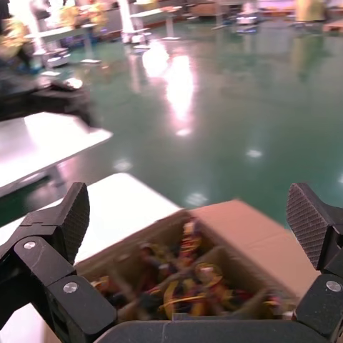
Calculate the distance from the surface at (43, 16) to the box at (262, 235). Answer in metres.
5.67 m
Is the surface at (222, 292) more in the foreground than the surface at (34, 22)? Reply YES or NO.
YES
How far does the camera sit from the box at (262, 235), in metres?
0.51 m
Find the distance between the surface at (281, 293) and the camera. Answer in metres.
0.40 m
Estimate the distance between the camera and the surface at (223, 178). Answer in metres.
2.14 m
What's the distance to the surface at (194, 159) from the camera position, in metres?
2.37 m
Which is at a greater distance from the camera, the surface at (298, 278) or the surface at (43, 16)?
the surface at (43, 16)
